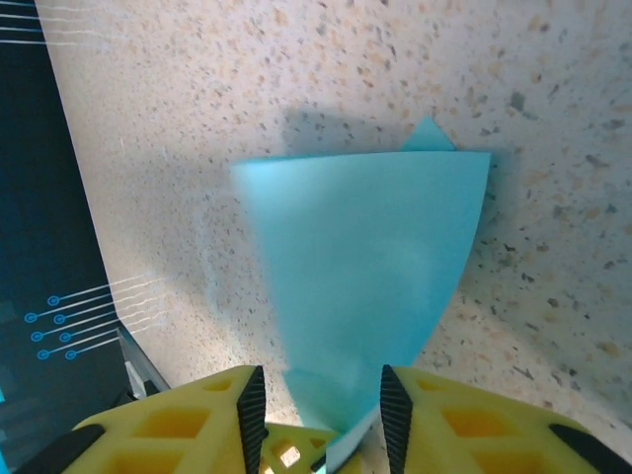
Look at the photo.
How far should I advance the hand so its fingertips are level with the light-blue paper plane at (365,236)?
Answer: 4.9 centimetres
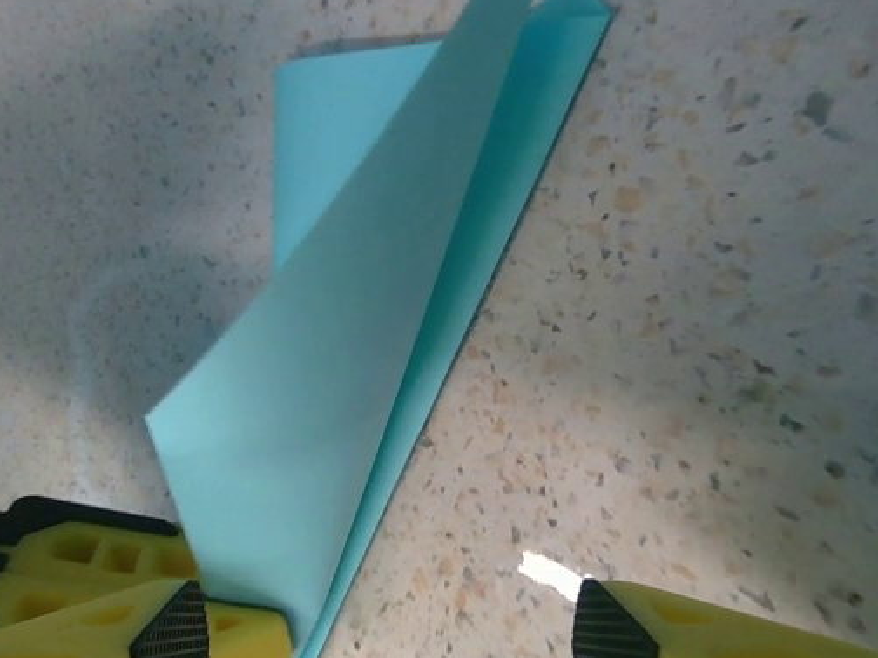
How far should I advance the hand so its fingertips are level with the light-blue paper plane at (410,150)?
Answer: 3.7 centimetres
